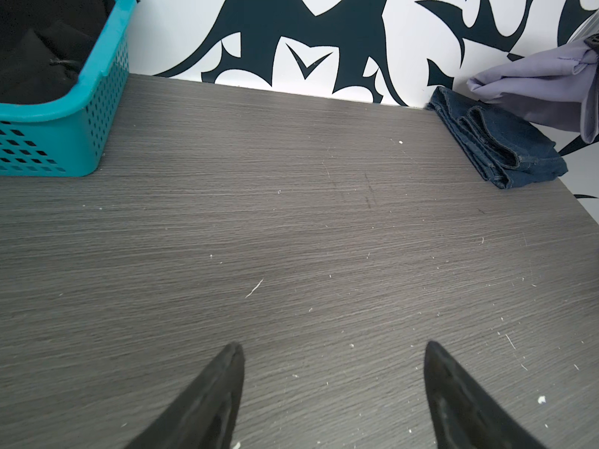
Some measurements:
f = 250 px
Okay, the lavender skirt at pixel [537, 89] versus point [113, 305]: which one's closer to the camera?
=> point [113, 305]
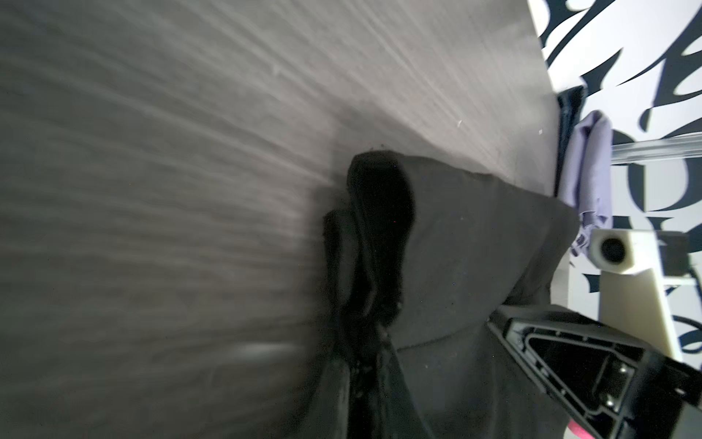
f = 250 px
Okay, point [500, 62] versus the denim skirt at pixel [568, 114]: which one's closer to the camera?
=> point [500, 62]
